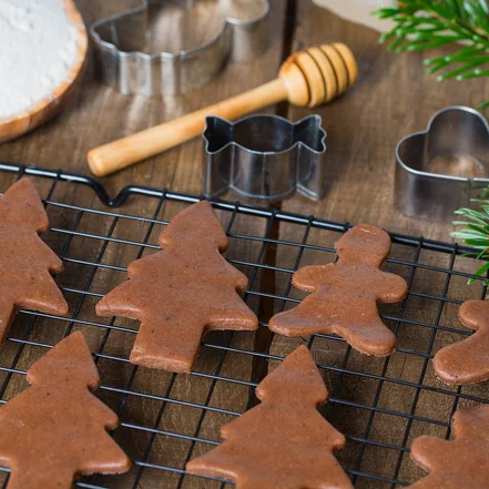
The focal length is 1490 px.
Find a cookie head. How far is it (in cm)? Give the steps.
Pixel: (364, 245)
Edge pixels: (335, 245), (389, 245)
Apparent size = 389 - 335 = 54 px
Physical size ≈ 2.6 cm
Distance from the camera = focal length · physical size / apparent size = 1490 · 2.6 / 54 = 71.7 cm
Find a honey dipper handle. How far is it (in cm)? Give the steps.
Pixel: (179, 130)
Edge pixels: (90, 165), (285, 88)
Apparent size = √((285 - 90)² + (165 - 88)²) = 210 px
Physical size ≈ 11.1 cm
Distance from the camera = focal length · physical size / apparent size = 1490 · 11.1 / 210 = 78.8 cm
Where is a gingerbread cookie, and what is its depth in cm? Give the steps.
Pixel: (181, 292)
Edge pixels: (145, 365), (216, 216)
Apparent size = √((216 - 145)² + (365 - 216)²) = 165 px
Physical size ≈ 7.5 cm
Distance from the camera = focal length · physical size / apparent size = 1490 · 7.5 / 165 = 67.7 cm
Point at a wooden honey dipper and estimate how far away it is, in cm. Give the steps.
Pixel: (289, 84)
Edge pixels: (88, 164), (354, 60)
Apparent size = √((354 - 88)² + (164 - 60)²) = 286 px
Physical size ≈ 15.7 cm
Distance from the camera = focal length · physical size / apparent size = 1490 · 15.7 / 286 = 81.8 cm
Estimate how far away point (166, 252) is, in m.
0.70
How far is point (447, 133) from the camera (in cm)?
80.3
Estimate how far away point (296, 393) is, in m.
0.65
